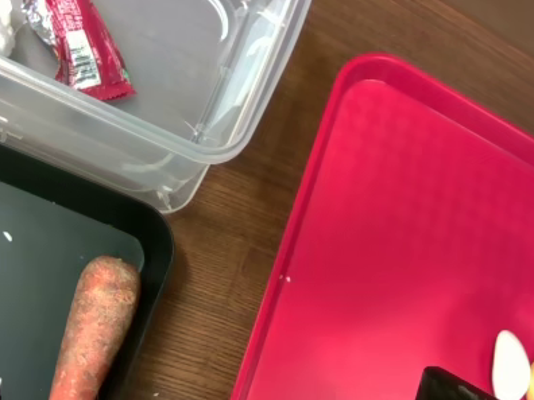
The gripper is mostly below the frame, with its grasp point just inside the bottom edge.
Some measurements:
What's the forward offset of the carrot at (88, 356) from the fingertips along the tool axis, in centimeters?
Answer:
~10.4 centimeters.
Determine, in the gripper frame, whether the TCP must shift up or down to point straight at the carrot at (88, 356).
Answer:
Down.
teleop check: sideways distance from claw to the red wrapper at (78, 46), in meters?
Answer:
0.078 meters left.
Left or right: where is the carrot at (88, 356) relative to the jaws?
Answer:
Left.
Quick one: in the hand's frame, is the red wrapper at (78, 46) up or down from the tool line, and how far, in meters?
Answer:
0.058 meters up.
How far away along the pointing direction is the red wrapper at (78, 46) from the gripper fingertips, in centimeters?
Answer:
~22.1 centimeters.
